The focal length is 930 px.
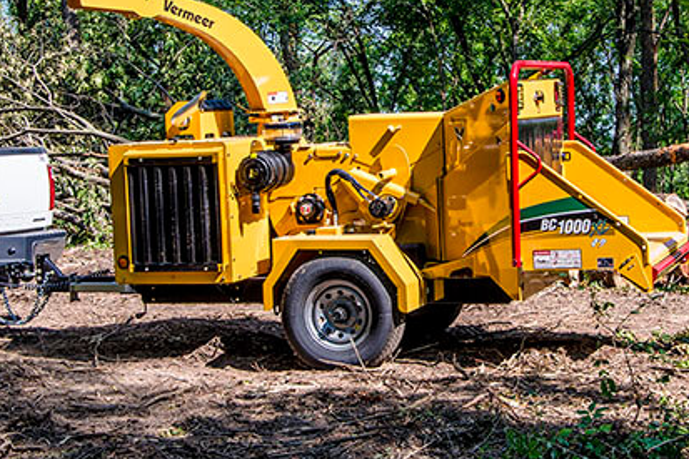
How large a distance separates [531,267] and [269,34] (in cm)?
1262

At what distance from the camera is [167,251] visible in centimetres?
831

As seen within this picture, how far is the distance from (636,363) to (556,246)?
113 centimetres

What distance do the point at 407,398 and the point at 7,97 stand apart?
32.1 feet

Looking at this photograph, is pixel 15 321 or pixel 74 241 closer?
pixel 15 321

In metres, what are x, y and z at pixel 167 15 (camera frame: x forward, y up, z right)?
(8.84, 2.00, -1.65)

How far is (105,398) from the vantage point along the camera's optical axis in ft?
23.8

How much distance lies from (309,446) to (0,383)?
3133 mm

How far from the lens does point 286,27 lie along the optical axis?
1874cm

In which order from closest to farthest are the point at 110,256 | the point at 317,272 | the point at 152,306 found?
the point at 317,272
the point at 152,306
the point at 110,256

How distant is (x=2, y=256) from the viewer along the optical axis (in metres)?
9.48

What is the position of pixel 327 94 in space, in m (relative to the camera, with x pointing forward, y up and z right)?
(21.30, 3.09, -0.38)

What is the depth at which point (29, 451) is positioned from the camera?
19.6 ft

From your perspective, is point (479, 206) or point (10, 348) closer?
point (479, 206)

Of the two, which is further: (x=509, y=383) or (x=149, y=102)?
(x=149, y=102)

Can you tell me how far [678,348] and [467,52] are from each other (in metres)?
16.4

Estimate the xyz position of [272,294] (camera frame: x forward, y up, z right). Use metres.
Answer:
(8.00, -0.55, -0.60)

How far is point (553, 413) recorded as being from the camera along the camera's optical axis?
6.11 metres

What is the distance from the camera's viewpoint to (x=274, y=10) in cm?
1829

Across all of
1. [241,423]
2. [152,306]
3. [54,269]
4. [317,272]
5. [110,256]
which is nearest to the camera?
[241,423]

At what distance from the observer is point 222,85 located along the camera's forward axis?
54.3 ft

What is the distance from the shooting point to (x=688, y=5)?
89.7ft

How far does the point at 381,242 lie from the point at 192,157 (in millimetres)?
1829
